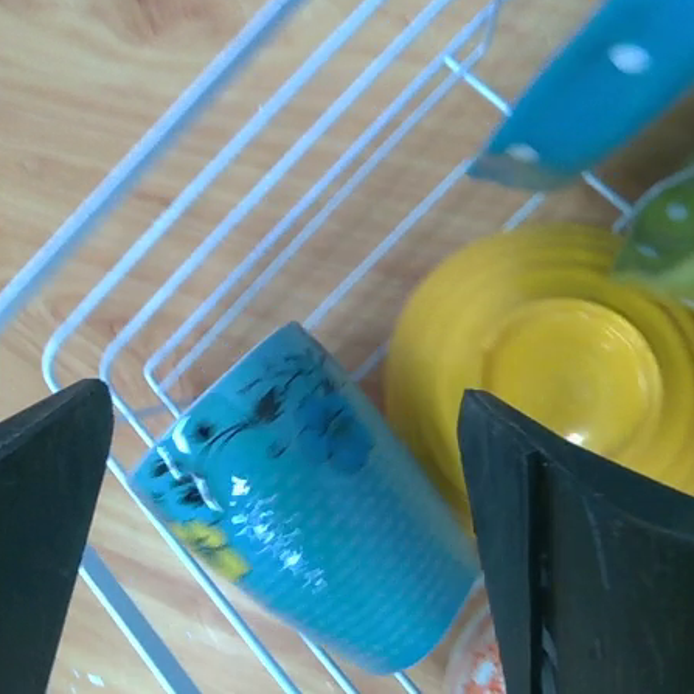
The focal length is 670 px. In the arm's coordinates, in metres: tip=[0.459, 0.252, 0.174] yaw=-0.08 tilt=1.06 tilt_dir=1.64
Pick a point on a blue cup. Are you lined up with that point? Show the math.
Blue cup: pixel (280, 480)
Where the gripper would land, going straight down: (332, 405)
Gap right in the image ≈ -0.014 m
Gap up in the image ≈ -0.021 m
Image right, in the arm's axes = (cos(yaw), sin(yaw)) = (cos(-0.08), sin(-0.08)) = (0.997, -0.080)
Image up, in the arm's axes = (-sin(yaw), cos(yaw)) = (0.080, 0.997)
Move = gap right · image right + gap up · image up = -0.014 · (0.997, -0.080) + (-0.021) · (0.080, 0.997) = (-0.016, -0.020) m
Goal = tip + move = (0.459, 0.252) + (-0.016, -0.020) = (0.443, 0.232) m
Length of the move = √((-0.016)² + (-0.020)²) = 0.026 m
Lined up (within 0.02 m)? 0.026 ≥ 0.02, so no
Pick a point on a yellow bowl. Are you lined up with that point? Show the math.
Yellow bowl: pixel (522, 328)
Where the gripper would land, going straight down: (332, 405)
Gap right in the image ≈ 0.055 m
Gap up in the image ≈ 0.024 m
Image right, in the arm's axes = (cos(yaw), sin(yaw)) = (cos(-0.08), sin(-0.08)) = (0.997, -0.080)
Image up, in the arm's axes = (-sin(yaw), cos(yaw)) = (0.080, 0.997)
Move = gap right · image right + gap up · image up = 0.055 · (0.997, -0.080) + 0.024 · (0.080, 0.997) = (0.057, 0.020) m
Goal = tip + move = (0.459, 0.252) + (0.057, 0.020) = (0.516, 0.272) m
Length of the move = √(0.057² + 0.020²) = 0.060 m
Lined up (within 0.02 m)? 0.060 ≥ 0.02, so no
